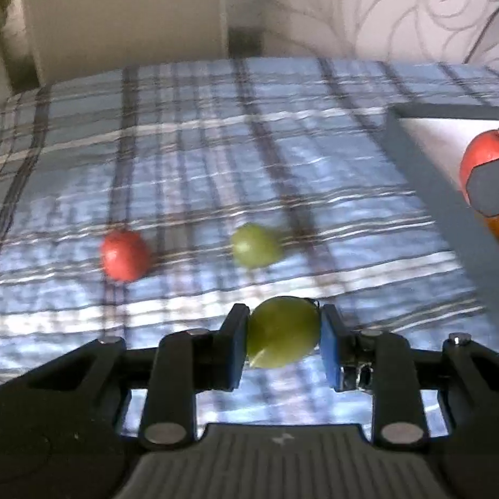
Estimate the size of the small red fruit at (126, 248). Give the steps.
Actual span ≈ 3.2 cm
Edge pixels: (126, 228), (126, 283)
Span in the image = 283 − 228 = 55 px
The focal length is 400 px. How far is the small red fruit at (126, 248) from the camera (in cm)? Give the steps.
Distance from the camera = focal length × actual span ÷ span in the image = 400 × 3.2 ÷ 55 = 23.3 cm
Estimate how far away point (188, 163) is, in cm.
32.5
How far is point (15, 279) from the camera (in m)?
0.22
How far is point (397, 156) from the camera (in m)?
0.31
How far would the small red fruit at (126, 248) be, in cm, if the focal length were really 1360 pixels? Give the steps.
Distance from the camera = focal length × actual span ÷ span in the image = 1360 × 3.2 ÷ 55 = 79.1 cm
